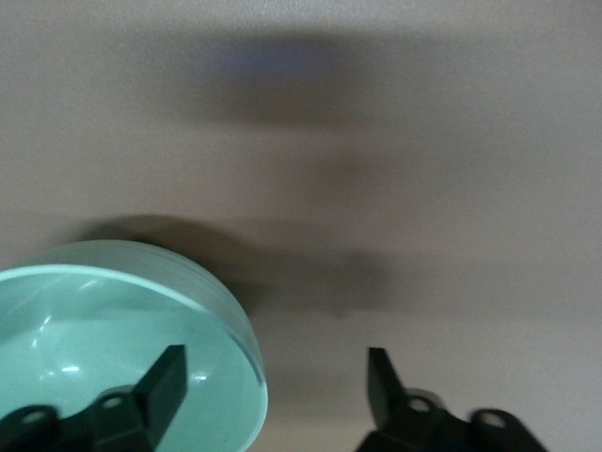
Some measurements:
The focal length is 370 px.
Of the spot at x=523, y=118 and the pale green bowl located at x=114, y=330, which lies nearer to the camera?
It looks like the spot at x=523, y=118 is nearer.
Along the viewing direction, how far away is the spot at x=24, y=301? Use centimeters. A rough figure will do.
Somewhere near 17 cm.
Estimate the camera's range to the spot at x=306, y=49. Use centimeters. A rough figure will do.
Around 14 cm.
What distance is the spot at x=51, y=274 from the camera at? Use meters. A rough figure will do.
Close to 0.17 m.
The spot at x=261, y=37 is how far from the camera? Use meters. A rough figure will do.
The camera is 0.14 m from the spot at x=261, y=37.
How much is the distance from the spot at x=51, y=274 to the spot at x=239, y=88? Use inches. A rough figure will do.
It comes to 5 in.
